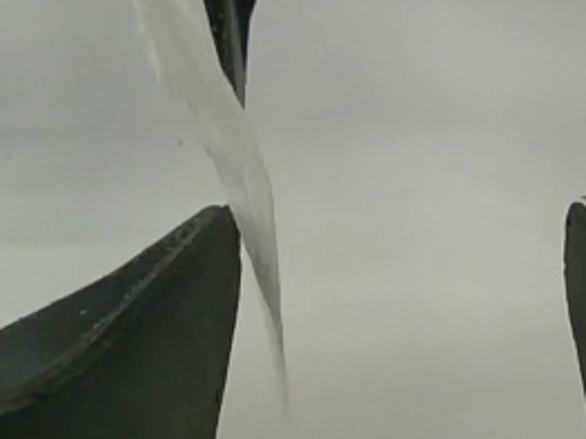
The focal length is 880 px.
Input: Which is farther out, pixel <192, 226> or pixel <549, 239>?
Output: Pixel <549, 239>
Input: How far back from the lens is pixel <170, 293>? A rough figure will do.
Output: 0.11 m
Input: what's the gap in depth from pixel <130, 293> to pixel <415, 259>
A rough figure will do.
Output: 0.54 m
